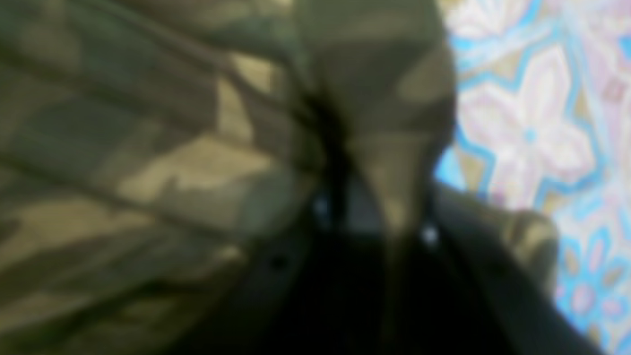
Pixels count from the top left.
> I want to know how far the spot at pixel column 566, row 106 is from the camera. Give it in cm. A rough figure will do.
I'd estimate 22 cm.
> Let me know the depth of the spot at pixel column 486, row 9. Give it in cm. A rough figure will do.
21 cm from the camera.
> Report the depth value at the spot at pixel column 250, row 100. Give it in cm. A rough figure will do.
Close to 15 cm.
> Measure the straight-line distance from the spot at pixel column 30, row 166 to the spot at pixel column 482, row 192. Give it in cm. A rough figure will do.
17 cm
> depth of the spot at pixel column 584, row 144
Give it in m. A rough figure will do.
0.23 m from the camera.
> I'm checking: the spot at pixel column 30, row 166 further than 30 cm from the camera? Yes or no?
No.
